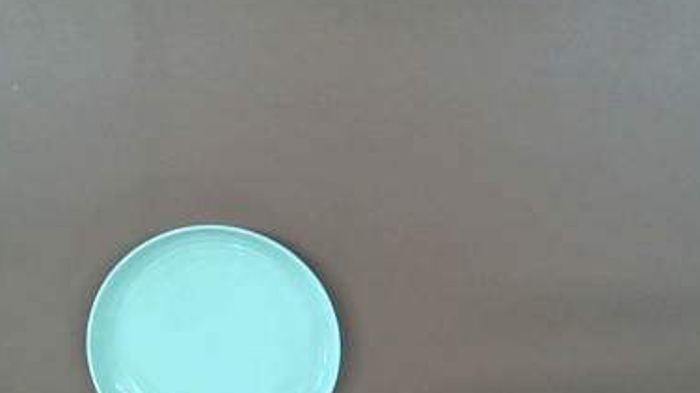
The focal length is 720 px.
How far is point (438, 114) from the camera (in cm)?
55.0
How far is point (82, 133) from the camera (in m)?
0.554
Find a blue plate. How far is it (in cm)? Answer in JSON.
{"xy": [211, 334], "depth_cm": 58.5}
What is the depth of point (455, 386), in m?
0.598
